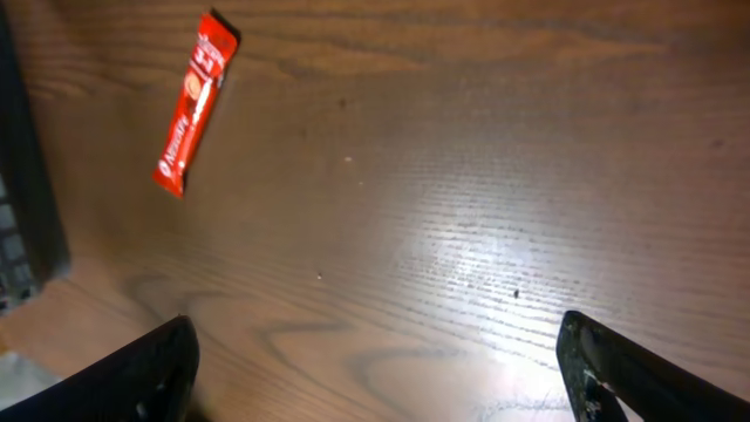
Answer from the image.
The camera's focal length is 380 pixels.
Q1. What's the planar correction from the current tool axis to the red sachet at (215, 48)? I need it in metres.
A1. Left 0.110 metres, up 0.064 metres

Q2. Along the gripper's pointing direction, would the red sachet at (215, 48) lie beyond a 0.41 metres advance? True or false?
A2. False

